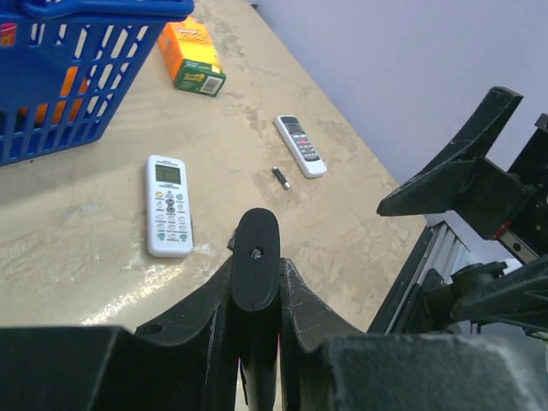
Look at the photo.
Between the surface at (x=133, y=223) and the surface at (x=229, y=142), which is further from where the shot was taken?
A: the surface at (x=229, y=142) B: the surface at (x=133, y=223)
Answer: A
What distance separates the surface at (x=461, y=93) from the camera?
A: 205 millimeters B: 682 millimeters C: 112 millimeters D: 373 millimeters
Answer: B
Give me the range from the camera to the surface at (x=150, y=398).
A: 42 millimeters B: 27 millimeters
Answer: A
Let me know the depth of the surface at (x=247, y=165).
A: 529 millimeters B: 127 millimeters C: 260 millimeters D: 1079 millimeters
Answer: A
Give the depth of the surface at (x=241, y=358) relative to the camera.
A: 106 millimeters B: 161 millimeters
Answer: A
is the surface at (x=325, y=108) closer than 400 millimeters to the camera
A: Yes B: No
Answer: B
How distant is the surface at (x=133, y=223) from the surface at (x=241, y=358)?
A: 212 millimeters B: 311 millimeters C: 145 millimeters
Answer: B
